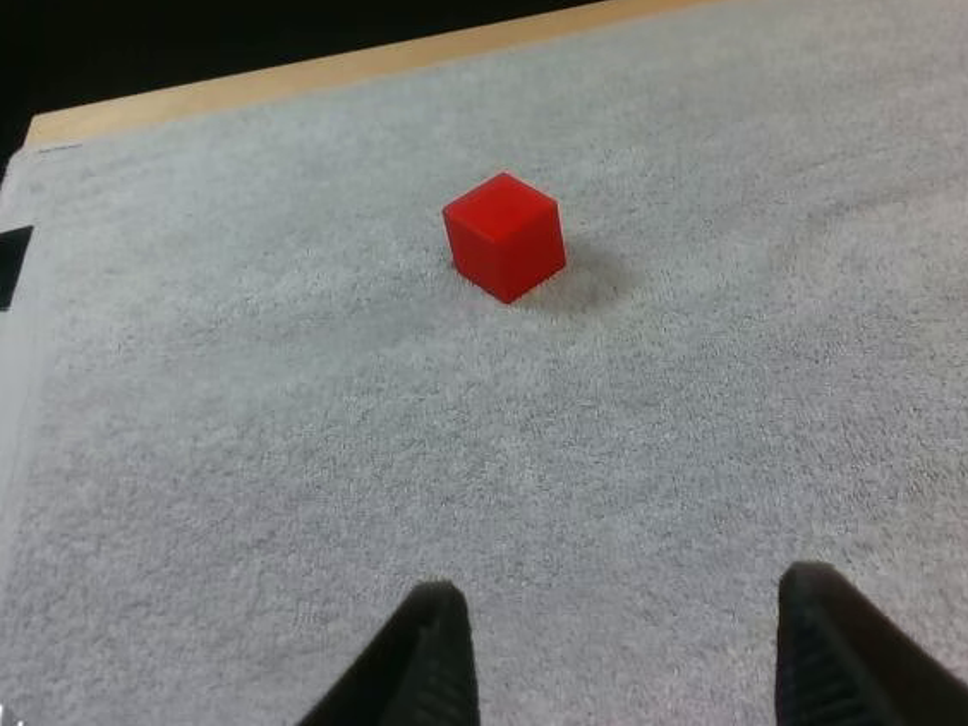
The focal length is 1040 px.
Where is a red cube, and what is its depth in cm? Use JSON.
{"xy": [505, 223], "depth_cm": 46.7}
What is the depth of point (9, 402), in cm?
47.7
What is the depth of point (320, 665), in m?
0.36
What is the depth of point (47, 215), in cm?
58.9
